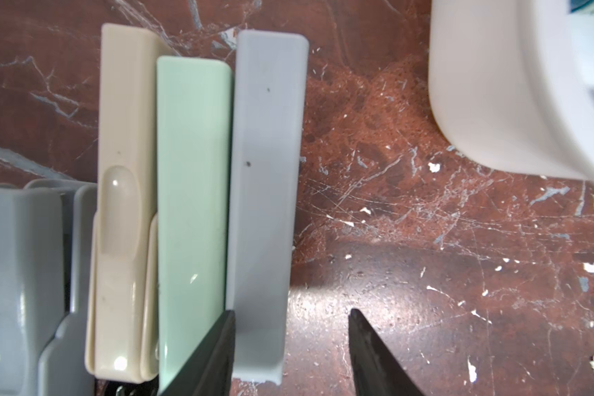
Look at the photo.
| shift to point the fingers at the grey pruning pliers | Left by 0.01 m, up by 0.04 m. |
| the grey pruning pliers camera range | 0.09 m. |
